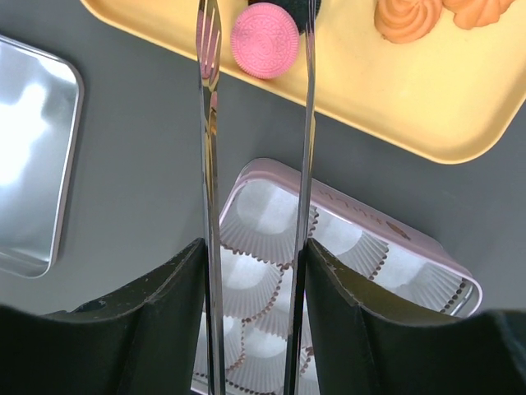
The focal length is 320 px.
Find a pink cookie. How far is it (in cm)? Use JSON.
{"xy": [265, 36], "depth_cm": 19.9}
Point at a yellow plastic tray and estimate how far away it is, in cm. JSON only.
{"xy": [440, 96], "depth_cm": 22.4}
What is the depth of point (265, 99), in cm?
23.1
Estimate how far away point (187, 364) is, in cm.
10.5
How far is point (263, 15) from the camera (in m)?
0.19
